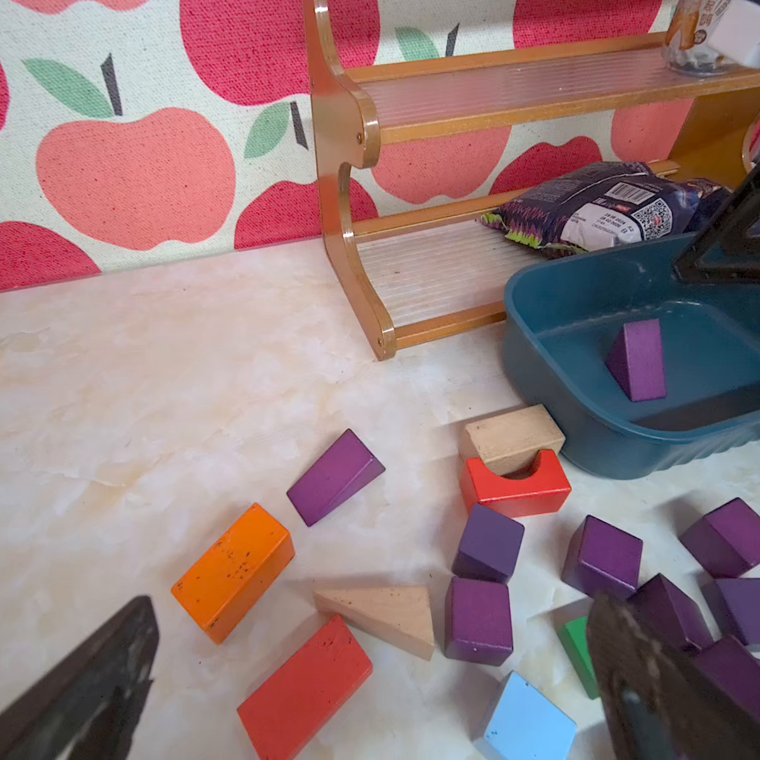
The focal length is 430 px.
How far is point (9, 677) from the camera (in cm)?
22.0
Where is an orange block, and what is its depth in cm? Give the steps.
Location: (224, 584)
Endpoints: (210, 548), (261, 595)
Apparent size = √((261 − 210)² + (595 − 548)²) = 69 px
Actual size ≈ 3.7 cm
Depth = focal length × actual size ÷ apparent size = 430 × 3.7 ÷ 69 = 23.1 cm
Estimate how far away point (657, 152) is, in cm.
56.6
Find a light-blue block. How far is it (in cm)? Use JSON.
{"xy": [528, 729], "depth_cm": 18.0}
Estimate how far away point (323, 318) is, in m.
0.404
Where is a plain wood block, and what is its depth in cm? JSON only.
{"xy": [389, 610], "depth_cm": 21.1}
